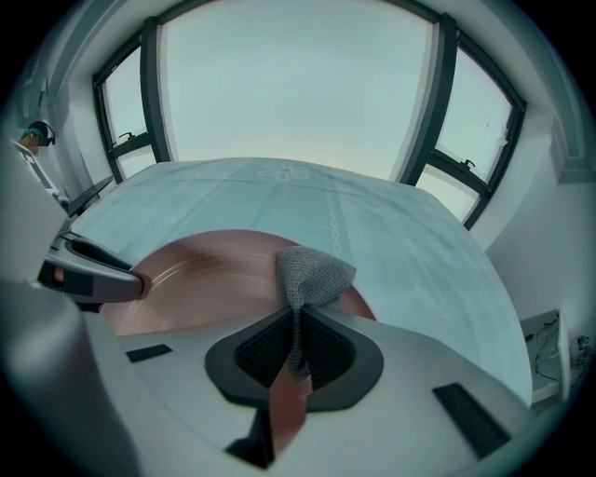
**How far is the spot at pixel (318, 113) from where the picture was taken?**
Depth: 59 cm.

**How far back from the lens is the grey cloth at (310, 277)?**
11 cm, roughly.

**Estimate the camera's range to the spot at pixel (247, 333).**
It's roughly 6 cm from the lens.

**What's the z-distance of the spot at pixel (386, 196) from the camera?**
Its depth is about 34 cm.

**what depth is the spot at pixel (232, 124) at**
65 cm or so.

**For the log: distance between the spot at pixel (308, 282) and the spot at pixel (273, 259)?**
Just about 5 cm.

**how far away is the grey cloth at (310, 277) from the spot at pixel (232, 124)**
Looks like 95 cm.

